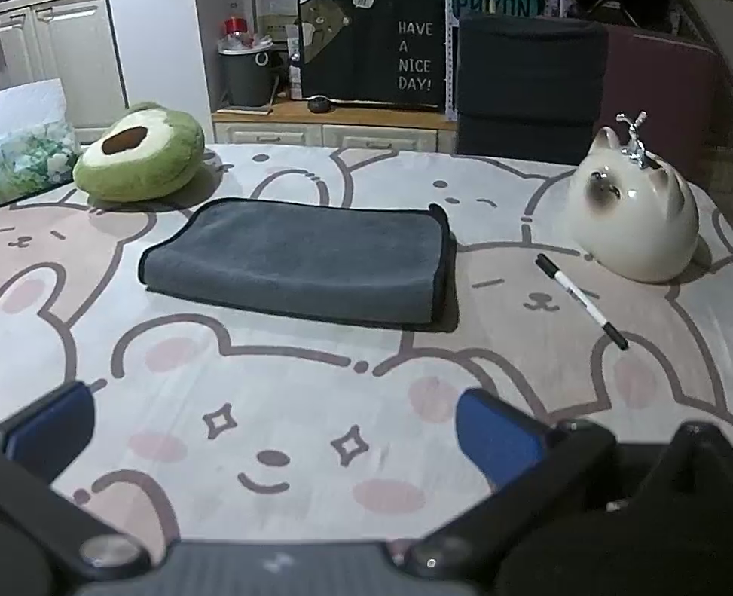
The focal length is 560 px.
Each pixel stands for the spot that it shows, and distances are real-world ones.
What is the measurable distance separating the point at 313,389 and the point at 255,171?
40.5 centimetres

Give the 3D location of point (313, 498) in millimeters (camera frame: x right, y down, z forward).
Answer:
(-33, 136, 364)

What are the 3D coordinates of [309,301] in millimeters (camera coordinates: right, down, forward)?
(-51, 3, 503)

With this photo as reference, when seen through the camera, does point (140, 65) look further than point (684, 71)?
Yes

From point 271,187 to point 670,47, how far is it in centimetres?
166.4

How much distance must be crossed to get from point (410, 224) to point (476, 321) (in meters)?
0.156

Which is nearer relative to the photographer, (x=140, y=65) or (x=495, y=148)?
(x=495, y=148)

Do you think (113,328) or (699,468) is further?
(113,328)

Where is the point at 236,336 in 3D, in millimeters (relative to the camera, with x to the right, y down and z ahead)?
(-114, 35, 488)

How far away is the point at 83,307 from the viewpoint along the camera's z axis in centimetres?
51.1

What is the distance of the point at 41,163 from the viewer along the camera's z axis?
69.4 cm

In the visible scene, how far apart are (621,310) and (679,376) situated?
0.097 metres

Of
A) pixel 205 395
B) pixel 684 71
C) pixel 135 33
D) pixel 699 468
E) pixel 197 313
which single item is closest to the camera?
pixel 699 468

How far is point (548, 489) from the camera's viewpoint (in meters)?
0.074

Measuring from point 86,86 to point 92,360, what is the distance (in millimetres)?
2385

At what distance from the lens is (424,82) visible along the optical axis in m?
2.177

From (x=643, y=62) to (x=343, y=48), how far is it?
47.07 inches

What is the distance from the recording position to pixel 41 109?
27.55 inches

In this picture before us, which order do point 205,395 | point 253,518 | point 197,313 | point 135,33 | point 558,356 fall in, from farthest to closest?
point 135,33 > point 197,313 > point 558,356 > point 205,395 > point 253,518

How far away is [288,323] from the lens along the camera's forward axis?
504mm

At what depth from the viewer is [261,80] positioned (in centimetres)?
228.2

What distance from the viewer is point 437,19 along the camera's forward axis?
2.000 metres

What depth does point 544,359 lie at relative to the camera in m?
0.468
